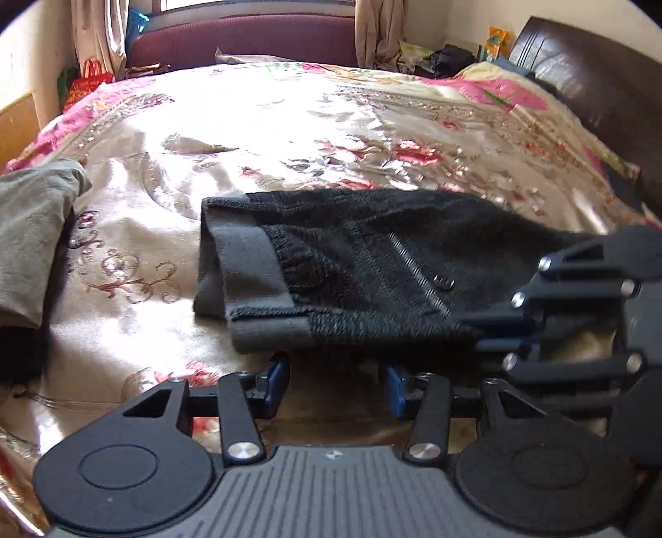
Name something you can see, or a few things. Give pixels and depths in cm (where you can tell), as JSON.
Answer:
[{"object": "grey elastic waistband", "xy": [253, 265], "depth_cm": 19.5}, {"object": "maroon bench", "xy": [248, 42], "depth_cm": 155.0}, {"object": "dark headboard", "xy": [600, 83]}]

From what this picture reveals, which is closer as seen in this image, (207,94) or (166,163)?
(166,163)

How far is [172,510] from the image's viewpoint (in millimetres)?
38

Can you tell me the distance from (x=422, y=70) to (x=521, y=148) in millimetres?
1368

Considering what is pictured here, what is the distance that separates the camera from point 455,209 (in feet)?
0.929

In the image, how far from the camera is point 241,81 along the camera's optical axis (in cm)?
73.7

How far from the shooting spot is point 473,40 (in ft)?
4.908

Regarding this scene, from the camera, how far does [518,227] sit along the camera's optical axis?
27.6 cm

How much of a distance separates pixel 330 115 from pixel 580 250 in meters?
0.543

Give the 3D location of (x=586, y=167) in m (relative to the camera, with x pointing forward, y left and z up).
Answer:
(0.614, -0.728, 0.346)

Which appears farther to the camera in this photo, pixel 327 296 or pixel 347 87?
pixel 347 87

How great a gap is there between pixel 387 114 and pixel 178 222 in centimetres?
53.6

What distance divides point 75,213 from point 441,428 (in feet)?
1.321

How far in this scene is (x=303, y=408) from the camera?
16.3 centimetres

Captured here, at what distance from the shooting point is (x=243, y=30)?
1485mm

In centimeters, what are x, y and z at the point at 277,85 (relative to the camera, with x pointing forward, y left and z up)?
(70.4, 15.3, 55.4)

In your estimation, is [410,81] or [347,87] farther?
[410,81]

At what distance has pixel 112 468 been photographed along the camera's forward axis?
44mm
